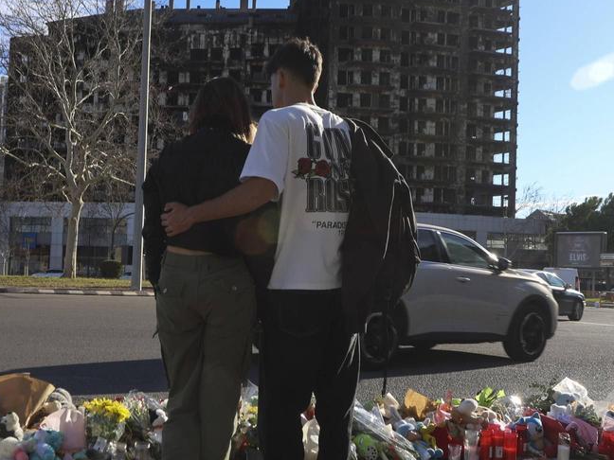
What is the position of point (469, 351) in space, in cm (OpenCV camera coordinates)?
(233, 175, 1140)

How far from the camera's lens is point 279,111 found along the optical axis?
3.11 meters

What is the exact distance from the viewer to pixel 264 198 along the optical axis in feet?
9.92

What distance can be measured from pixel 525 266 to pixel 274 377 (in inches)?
2863

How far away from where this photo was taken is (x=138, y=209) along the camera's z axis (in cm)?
2592

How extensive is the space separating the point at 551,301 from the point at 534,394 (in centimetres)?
514

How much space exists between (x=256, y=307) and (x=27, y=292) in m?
21.4

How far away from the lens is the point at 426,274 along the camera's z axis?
30.2 feet

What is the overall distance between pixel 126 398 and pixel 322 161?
1.99m

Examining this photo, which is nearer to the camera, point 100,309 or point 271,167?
point 271,167

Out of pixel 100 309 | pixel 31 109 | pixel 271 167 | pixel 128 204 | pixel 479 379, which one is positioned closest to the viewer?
pixel 271 167

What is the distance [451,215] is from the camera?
7672 cm

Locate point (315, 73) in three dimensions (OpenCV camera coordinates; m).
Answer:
(0.03, -0.67, 3.40)

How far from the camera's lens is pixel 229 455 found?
3702 mm

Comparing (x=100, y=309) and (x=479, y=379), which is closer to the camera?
(x=479, y=379)

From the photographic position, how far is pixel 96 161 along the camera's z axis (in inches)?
1310

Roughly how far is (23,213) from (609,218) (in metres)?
47.6

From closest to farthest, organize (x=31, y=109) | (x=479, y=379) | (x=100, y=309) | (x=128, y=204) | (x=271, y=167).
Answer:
1. (x=271, y=167)
2. (x=479, y=379)
3. (x=100, y=309)
4. (x=31, y=109)
5. (x=128, y=204)

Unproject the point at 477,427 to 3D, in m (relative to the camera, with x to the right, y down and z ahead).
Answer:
(0.94, 1.09, 4.38)

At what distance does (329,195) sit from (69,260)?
32.3 meters

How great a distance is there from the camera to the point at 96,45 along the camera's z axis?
117 ft

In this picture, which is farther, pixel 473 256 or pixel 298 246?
pixel 473 256

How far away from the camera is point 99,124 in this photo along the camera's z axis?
33301mm
